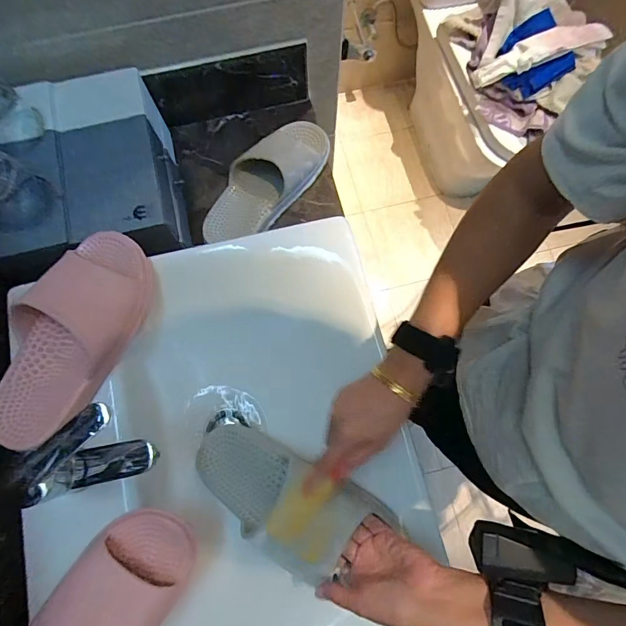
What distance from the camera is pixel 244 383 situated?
521mm

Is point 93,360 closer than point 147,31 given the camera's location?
Yes

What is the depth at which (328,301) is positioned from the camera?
0.505 m

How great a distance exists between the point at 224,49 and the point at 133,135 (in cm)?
20.0

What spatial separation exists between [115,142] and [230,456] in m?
0.453

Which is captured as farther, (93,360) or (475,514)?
(475,514)

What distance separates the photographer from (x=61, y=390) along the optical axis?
0.440m

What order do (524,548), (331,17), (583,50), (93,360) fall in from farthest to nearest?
(583,50) → (331,17) → (93,360) → (524,548)

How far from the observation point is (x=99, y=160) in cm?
54.2

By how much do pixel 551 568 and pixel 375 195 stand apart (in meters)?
1.334

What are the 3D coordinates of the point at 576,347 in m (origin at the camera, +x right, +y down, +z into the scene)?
(0.178, 0.024, 0.260)

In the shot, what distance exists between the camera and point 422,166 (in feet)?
4.813

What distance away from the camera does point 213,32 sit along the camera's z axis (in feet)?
1.891

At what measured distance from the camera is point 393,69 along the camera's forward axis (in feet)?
4.913

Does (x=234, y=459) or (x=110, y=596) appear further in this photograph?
(x=234, y=459)

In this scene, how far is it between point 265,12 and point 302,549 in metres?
0.691

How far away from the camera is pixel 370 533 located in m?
0.381

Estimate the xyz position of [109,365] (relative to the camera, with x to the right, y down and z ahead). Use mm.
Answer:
(-236, 62, 456)

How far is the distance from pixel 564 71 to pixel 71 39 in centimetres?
99.0

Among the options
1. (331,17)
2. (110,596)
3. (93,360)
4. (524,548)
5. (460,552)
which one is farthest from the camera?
(460,552)

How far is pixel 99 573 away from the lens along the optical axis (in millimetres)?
362

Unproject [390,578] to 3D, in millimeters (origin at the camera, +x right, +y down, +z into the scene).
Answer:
(68, 234, 336)

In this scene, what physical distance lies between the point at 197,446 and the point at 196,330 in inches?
6.06
